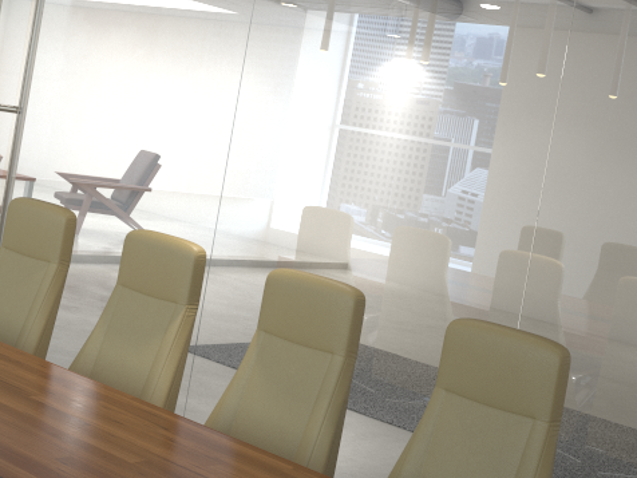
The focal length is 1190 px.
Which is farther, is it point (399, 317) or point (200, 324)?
point (200, 324)

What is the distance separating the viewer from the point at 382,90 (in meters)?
6.46

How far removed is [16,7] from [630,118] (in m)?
4.58

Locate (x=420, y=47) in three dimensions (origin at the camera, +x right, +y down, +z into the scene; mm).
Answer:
(540, -1015, 6326)

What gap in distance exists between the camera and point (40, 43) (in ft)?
26.6

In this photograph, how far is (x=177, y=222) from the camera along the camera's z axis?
23.9 ft

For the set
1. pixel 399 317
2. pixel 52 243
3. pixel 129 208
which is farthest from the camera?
pixel 129 208

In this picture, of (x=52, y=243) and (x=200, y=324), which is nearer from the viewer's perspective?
(x=52, y=243)

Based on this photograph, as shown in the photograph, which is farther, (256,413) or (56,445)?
(256,413)

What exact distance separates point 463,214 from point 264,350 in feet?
6.23

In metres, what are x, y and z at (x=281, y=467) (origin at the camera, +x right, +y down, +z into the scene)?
(-0.12, 0.71, 3.77)

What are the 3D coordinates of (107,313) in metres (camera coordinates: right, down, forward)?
(-0.90, 0.32, 5.08)

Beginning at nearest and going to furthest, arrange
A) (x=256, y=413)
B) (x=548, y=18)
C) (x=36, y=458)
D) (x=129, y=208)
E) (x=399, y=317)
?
(x=36, y=458), (x=256, y=413), (x=548, y=18), (x=399, y=317), (x=129, y=208)

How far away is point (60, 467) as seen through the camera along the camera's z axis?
131 inches

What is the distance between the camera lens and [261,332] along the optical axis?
4.64 metres

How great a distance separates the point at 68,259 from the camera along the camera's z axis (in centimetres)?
539

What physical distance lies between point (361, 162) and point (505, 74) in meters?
0.94

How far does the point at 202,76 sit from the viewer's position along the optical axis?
7.21 meters

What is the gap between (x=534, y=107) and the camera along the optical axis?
5951 millimetres

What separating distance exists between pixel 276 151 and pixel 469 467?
3.17m

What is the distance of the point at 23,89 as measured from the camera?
820cm

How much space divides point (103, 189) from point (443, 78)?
256cm

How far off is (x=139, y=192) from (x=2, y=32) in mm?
1877
